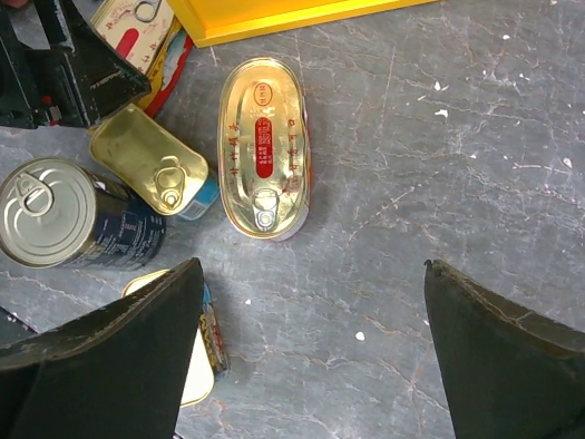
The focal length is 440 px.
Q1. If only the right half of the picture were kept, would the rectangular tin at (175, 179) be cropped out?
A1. yes

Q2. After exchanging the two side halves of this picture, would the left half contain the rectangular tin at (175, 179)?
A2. no

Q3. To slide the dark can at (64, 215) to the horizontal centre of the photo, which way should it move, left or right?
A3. right

